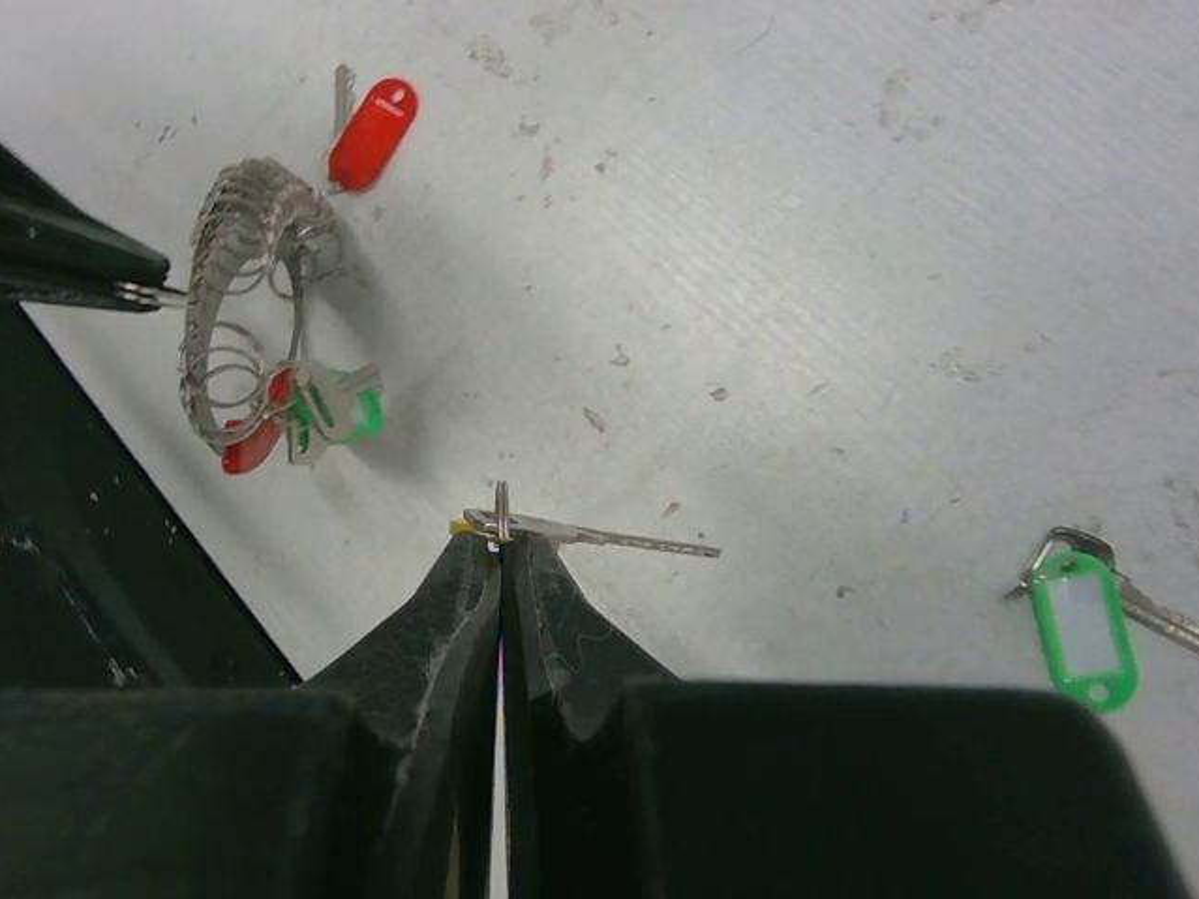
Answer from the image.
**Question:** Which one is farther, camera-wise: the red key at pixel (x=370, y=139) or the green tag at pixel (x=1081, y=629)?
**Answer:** red key

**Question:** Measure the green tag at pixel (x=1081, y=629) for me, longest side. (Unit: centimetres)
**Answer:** 4.7

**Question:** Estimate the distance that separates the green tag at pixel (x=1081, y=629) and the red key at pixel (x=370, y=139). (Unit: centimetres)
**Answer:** 30.0

